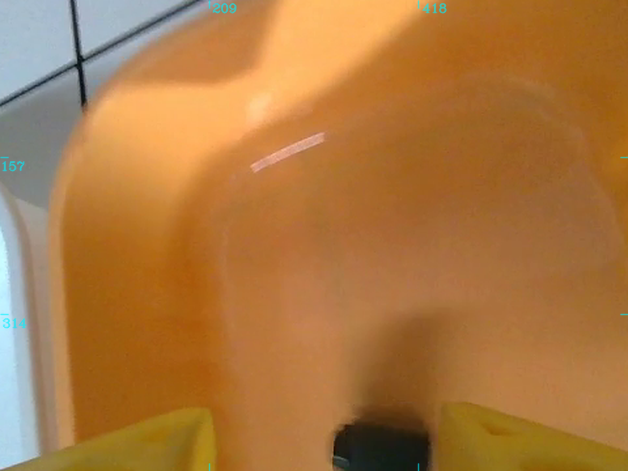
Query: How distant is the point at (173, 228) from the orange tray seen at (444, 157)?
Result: Around 0.095m, point to point.
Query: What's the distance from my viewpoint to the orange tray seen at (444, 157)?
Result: That's 0.169m.
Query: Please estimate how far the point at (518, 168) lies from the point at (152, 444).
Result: ~0.132m
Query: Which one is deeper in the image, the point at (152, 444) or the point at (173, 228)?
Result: The farther one is the point at (173, 228).
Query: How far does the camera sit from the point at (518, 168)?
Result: 0.159m or so.
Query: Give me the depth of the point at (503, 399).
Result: The camera is 0.149m from the point at (503, 399).
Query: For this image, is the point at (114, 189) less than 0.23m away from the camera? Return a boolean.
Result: true
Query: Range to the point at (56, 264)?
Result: 0.138m, roughly.
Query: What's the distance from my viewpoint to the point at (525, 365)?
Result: Depth: 0.149m.
